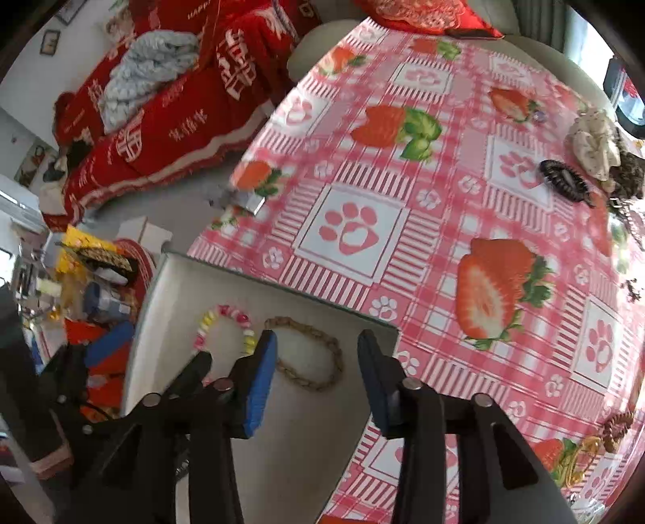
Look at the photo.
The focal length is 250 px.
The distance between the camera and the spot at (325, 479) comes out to 0.13 m.
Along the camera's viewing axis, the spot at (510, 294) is 0.14 m out.
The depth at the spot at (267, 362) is 0.10 m.
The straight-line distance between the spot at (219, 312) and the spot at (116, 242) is 0.74 m.
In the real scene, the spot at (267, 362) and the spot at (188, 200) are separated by 1.23 m, point to point.
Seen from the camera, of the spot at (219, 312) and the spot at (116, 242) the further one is the spot at (116, 242).
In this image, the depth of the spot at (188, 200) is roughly 1.08 m.
